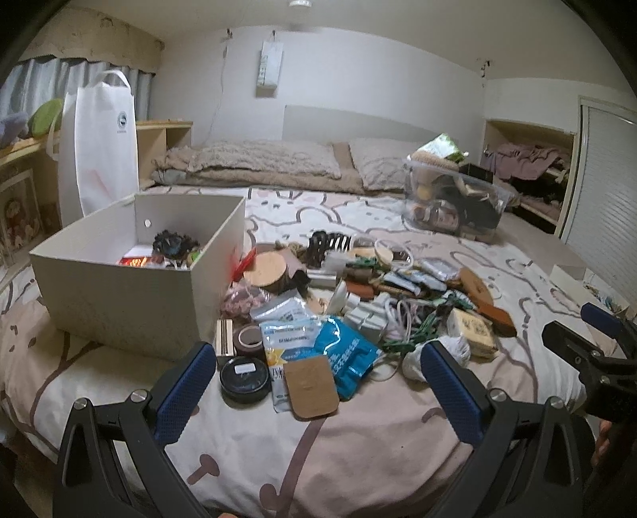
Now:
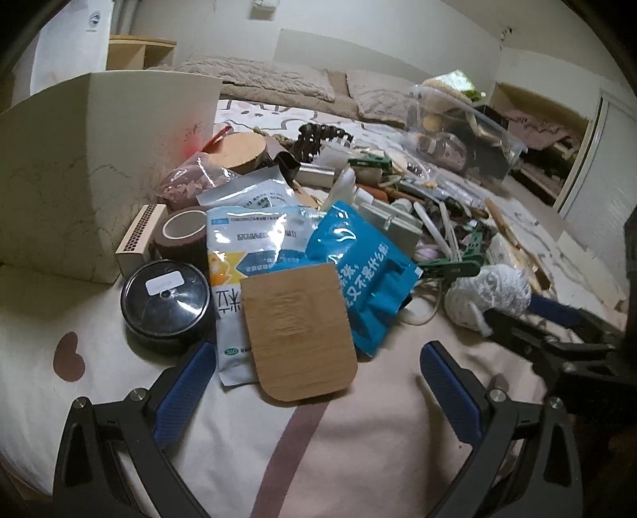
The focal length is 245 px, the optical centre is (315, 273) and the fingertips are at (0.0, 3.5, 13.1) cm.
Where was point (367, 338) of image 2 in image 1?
[345, 389]
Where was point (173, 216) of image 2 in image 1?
[241, 330]
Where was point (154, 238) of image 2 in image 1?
[235, 344]
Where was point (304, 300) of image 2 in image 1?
[313, 372]
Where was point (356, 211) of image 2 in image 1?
[341, 321]
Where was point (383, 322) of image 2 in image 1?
[355, 381]
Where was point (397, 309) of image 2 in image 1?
[362, 374]
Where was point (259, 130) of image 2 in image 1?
[279, 242]
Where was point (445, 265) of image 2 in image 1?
[397, 346]
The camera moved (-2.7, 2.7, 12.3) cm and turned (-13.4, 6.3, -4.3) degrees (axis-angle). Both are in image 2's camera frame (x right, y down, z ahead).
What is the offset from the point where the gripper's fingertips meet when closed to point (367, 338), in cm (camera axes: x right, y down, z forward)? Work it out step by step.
In image 1: (345, 389)
Lens distortion: small
With the camera's turn undone = (345, 389) rotated by (13.4, -6.3, 4.3) degrees = (311, 325)
Shift in x = 311 − 367 = -56 px
Pixels from centre = 311 − 315 = -4 px
Depth = (focal length × move right − pixels from centre × move ahead) / shift = (245 × (-2.7) − (-4) × 12.3) / (-56) = (-661.5 − (-49.2)) / (-56) = -612.3 / (-56) = 10.9 cm
Right of the camera = (x − centre x) × depth / focal length = (367 − 315) × 10.9 / 245 = 2.3 cm
Down from the camera = (y − centre y) × depth / focal length = (338 − 273) × 10.9 / 245 = 2.9 cm
From the fingertips = (right, down, depth) − fingertips = (2.3, 2.9, 10.9) − (0.0, 3.5, 13.1) = (2.3, -0.6, -2.2) cm
Is that point where the fingertips would close? maybe
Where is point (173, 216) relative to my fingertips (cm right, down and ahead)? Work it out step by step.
In image 1: (241, 330)
Lens distortion: too large to triangulate
Estimated depth ≈ 13.1 cm
Right of the camera ≈ -8.9 cm
Down from the camera ≈ -3.5 cm
From the fingertips = (right, down, depth) − fingertips = (-8.9, -3.5, 13.1) − (0.0, 3.5, 13.1) = (-8.9, -7.0, 0.0) cm
Is that point where the fingertips would close? no
